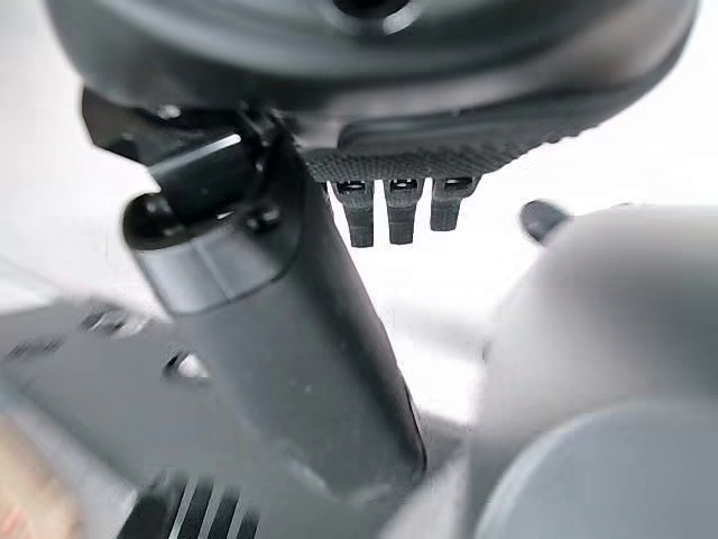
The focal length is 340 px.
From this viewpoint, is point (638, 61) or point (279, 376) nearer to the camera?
point (638, 61)

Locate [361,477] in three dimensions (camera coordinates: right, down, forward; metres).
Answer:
(0.001, 0.069, 0.117)

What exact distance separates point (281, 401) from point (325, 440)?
2.3 cm

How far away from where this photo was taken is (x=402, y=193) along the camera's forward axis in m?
0.122

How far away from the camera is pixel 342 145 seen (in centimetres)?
5.9

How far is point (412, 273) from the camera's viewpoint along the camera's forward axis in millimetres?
614

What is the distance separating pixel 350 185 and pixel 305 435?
0.076 metres

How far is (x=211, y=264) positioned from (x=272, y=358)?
0.095 ft

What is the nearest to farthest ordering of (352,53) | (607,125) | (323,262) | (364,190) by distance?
(352,53), (323,262), (364,190), (607,125)

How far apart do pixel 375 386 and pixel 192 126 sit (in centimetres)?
7.6

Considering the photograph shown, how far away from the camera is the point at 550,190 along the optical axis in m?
0.511

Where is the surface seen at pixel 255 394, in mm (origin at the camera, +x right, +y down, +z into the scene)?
(-26, 29, 84)

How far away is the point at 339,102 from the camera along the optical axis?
0.160 feet

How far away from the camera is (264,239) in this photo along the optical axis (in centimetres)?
6.4

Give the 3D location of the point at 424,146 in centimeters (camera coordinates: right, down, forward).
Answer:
(1.2, -2.4, 6.1)

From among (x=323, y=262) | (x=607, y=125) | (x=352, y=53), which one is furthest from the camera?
(x=607, y=125)

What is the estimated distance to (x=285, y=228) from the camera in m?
0.066

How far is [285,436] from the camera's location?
9.5cm

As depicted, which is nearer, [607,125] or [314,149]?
[314,149]

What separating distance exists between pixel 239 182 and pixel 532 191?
55.7cm

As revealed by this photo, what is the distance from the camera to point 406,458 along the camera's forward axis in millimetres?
123

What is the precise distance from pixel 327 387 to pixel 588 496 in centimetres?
16.9

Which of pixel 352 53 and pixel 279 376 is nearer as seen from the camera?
pixel 352 53
